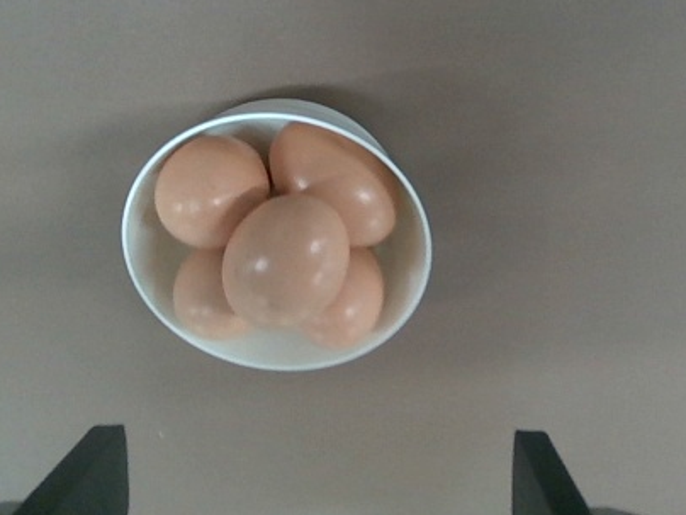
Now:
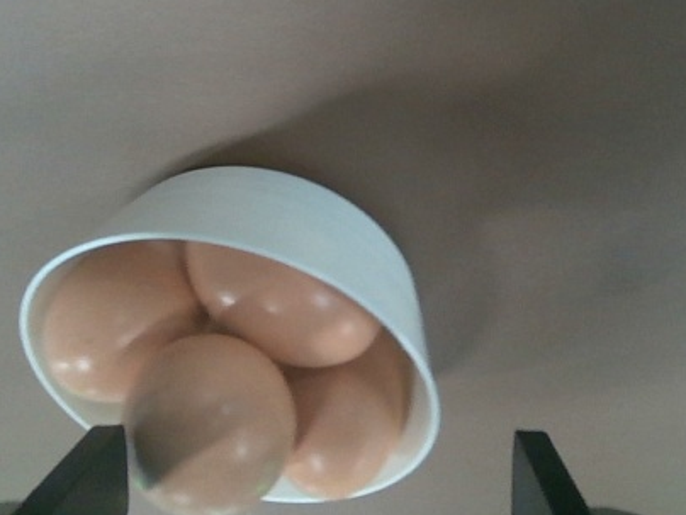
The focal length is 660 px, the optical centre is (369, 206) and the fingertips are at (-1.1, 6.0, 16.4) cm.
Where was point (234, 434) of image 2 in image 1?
[319, 261]
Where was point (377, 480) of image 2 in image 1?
[356, 347]
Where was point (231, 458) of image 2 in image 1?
[311, 279]
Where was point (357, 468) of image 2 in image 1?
[350, 332]
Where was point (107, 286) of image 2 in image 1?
[212, 159]
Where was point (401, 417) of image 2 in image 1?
[385, 298]
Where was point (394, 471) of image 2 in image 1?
[368, 342]
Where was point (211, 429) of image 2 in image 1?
[304, 252]
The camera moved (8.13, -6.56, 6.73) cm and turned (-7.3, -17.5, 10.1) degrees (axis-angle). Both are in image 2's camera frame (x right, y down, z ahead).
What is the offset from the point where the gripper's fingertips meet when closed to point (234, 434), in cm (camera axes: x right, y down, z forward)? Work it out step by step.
In image 1: (319, 261)
Lens distortion: small
With the camera's turn undone = (319, 261) rotated by (7.3, 17.5, -10.1) degrees = (526, 167)
Shift in x = 526 - 234 = 292 px
Pixels from centre = 526 - 369 = 157 px
Depth = (focal length × move right - pixels from centre × move ahead) / shift = (660 × 8.13 - 157 × 6.73) / 292 = (5365.8 - 1056.61) / 292 = 4309.19 / 292 = 14.8 cm
Right of the camera = (x - centre x) × depth / focal length = (234 - 369) × 14.8 / 660 = -3.0 cm
Down from the camera = (y - centre y) × depth / focal length = (434 - 206) × 14.8 / 660 = 5.1 cm
From the fingertips = (right, down, depth) - fingertips = (-3.0, 5.1, 14.8) - (-1.1, 6.0, 16.4) = (-1.9, -0.9, -1.6) cm
Would closing now pinch that exact spot? maybe
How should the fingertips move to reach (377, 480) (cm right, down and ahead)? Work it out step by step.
In image 1: (356, 347)
Lens distortion: small
With the camera's turn undone = (356, 347) rotated by (7.3, 17.5, -10.1) degrees = (579, 247)
Shift in y = 247 - 480 = -233 px
Pixels from centre = 247 - 206 = 41 px
Depth = (focal length × move down - pixels from centre × move ahead) / shift = (660 × (-6.56) - 41 × 6.73) / (-233) = (-4329.6 - 275.93) / (-233) = -4605.53 / (-233) = 19.8 cm
Right of the camera = (x - centre x) × depth / focal length = (377 - 369) × 19.8 / 660 = 0.2 cm
Down from the camera = (y - centre y) × depth / focal length = (480 - 206) × 19.8 / 660 = 8.2 cm
From the fingertips = (right, down, depth) - fingertips = (0.2, 8.2, 19.8) - (-1.1, 6.0, 16.4) = (1.3, 2.2, 3.4) cm
Would closing now pinch that exact spot? no
